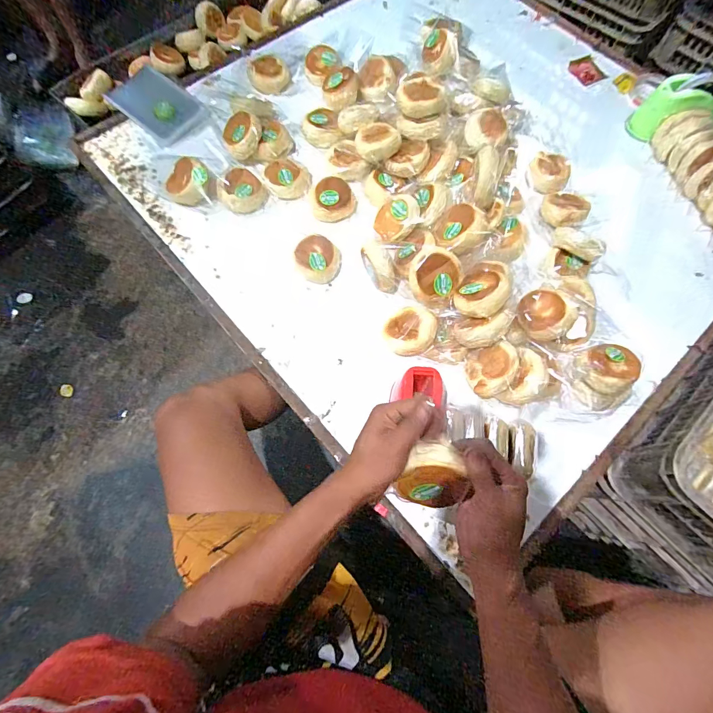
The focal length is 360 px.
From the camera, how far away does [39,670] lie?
0.855 feet

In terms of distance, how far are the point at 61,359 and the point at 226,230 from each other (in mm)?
610

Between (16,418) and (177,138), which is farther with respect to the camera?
(16,418)

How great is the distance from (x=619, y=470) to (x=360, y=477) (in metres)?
0.50

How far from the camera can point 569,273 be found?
2.166 ft

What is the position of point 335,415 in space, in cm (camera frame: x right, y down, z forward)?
(-3.7, 10.3, 63.1)

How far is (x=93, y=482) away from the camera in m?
0.85

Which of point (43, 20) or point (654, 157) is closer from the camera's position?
point (654, 157)

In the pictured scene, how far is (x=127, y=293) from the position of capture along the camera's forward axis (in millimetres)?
991

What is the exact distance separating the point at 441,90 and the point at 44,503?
1273 mm

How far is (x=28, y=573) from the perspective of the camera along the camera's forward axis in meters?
0.82

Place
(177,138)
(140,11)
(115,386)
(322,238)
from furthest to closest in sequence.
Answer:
(140,11), (115,386), (177,138), (322,238)

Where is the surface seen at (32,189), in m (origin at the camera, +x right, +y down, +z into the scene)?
(-0.932, -0.481, 1.042)

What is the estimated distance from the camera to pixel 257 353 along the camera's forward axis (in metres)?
0.65

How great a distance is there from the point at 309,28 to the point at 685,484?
119.8 cm

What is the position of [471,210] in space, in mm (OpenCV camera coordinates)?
(204, -259, 643)

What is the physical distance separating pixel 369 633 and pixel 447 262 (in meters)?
0.54

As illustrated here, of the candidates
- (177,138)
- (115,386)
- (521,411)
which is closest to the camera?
(521,411)

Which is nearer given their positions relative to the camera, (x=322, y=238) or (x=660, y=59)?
(x=322, y=238)

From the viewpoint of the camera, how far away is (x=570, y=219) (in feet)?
2.38

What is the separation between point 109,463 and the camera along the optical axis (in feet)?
2.83

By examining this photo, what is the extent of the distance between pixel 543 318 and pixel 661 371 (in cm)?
25.8

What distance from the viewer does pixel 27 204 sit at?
1.03 metres
